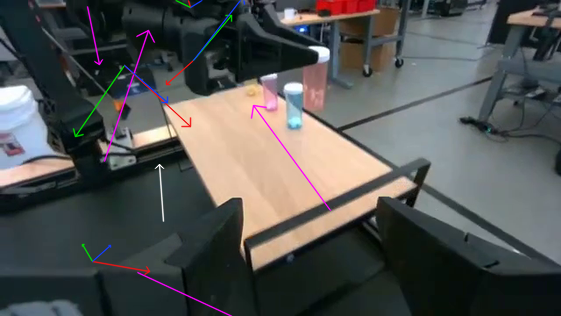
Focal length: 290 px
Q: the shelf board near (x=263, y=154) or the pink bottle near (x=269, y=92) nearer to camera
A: the shelf board
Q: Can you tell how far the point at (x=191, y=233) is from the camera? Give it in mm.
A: 73 mm
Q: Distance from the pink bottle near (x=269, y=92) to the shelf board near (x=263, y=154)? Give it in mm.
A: 139 mm
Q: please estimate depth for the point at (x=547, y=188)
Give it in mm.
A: 1671 mm
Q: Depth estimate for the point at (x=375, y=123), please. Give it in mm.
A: 2487 mm
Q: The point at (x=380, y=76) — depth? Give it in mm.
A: 3426 mm
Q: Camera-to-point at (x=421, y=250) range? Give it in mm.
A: 77 mm
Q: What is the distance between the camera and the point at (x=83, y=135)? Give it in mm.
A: 525 mm
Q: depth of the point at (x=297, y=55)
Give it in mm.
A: 262 mm
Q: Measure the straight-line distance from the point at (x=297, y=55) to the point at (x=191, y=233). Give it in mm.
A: 224 mm
